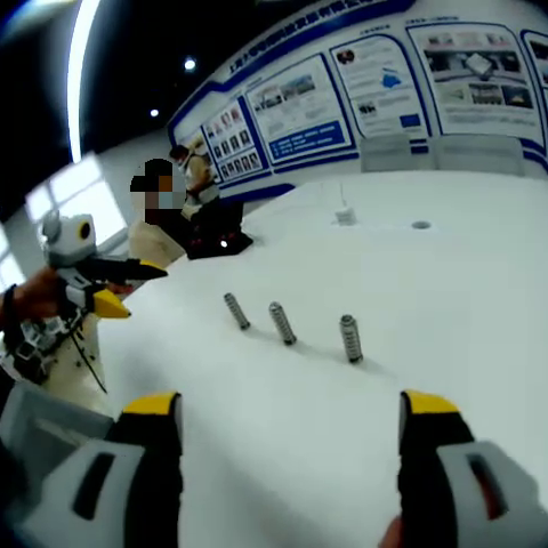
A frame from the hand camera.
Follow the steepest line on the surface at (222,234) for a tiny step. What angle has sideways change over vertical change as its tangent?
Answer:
~38°
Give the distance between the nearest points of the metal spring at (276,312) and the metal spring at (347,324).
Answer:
~2.8 inches
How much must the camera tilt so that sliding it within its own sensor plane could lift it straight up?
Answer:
~27°
